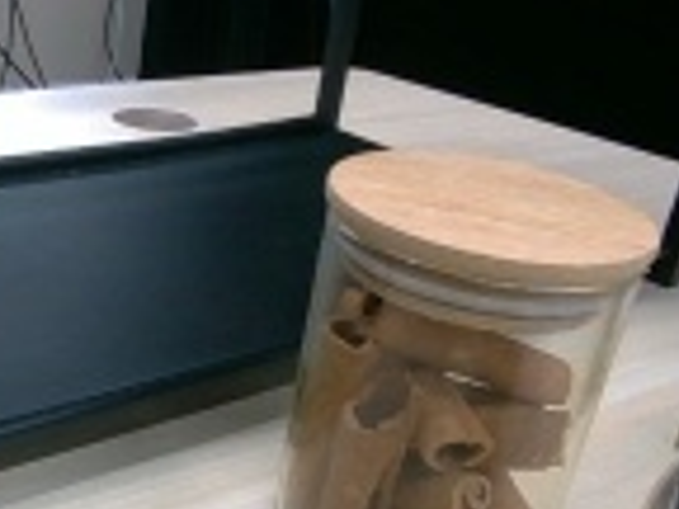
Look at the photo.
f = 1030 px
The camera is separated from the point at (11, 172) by 47 centimeters.
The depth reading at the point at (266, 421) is 32 centimeters.
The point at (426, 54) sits 137 centimeters from the camera.
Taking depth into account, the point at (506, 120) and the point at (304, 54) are 77 centimeters apart.
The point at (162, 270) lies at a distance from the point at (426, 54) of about 102 centimeters.
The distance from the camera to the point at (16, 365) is 30 centimeters.
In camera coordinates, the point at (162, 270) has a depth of 39 centimeters.
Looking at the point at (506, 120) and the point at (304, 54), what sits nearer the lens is the point at (506, 120).
